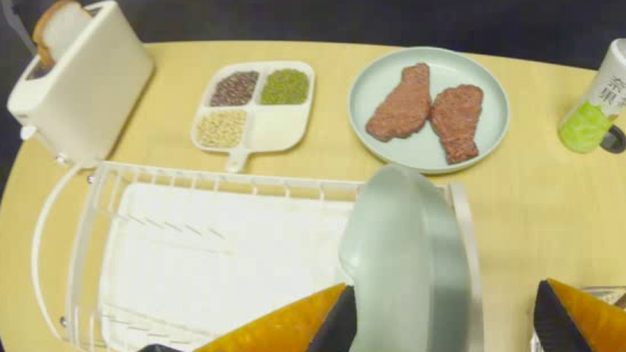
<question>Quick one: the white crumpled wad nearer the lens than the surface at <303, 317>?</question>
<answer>Not found.</answer>
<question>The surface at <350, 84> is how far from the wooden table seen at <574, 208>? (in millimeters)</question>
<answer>365 millimeters.</answer>
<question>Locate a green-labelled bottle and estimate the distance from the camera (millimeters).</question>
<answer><611, 89>, 274 millimeters</answer>
